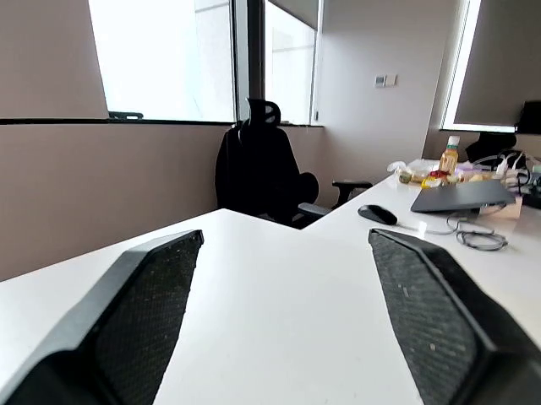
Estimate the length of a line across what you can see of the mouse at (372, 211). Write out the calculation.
Actual size ~ 9.4 cm
Edge pixels: (359, 208), (396, 219)
Size in the image = sqrt((396 - 359)**2 + (219 - 208)**2) = 39 px
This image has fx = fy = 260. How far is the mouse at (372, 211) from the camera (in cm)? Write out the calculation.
Distance = focal length * actual size / size in the image = 260 * 9.4 / 39 = 62.7 cm
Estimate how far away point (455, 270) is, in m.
0.063
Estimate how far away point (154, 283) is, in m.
0.068
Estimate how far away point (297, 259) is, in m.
0.463
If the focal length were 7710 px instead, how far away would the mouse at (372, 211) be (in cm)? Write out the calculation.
Distance = focal length * actual size / size in the image = 7710 * 9.4 / 39 = 1858.3 cm
